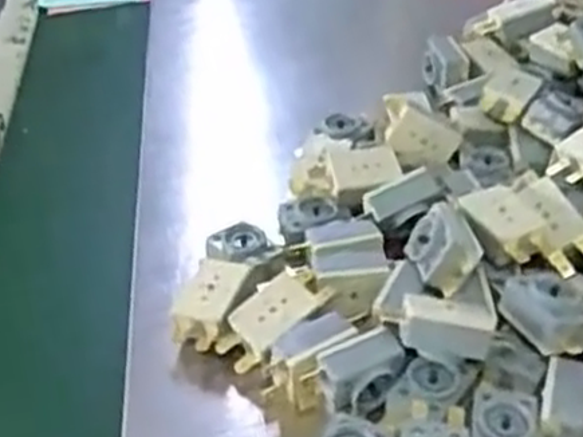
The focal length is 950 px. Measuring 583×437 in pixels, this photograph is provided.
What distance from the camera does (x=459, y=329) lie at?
16.44 inches

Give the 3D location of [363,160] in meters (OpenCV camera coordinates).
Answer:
(0.039, -0.032, 0.518)

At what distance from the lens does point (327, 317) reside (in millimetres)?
441

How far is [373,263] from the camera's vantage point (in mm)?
476

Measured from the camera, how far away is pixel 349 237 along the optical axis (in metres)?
0.490

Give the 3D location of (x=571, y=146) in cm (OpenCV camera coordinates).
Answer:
(15.4, -4.0, 52.6)

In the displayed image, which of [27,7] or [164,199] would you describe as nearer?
[164,199]

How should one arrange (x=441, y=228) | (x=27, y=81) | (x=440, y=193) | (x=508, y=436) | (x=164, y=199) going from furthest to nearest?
(x=27, y=81), (x=164, y=199), (x=440, y=193), (x=441, y=228), (x=508, y=436)

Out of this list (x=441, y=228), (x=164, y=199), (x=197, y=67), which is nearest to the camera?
(x=441, y=228)

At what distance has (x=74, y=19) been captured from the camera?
84.1cm

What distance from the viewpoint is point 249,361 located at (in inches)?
17.43

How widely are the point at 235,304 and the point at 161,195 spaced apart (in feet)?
0.452

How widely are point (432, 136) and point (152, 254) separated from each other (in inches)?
6.90

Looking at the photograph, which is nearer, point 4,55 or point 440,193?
point 440,193

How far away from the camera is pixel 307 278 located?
0.465 m

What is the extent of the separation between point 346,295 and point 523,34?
290 millimetres

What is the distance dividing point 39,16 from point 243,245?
44.0 cm

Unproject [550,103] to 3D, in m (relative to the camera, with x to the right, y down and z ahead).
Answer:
(0.152, -0.067, 0.560)

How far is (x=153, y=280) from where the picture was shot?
511mm

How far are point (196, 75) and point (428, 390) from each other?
0.326 metres

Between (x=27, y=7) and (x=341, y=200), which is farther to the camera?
(x=27, y=7)

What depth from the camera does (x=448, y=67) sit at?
2.089 ft

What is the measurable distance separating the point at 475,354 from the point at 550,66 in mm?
275
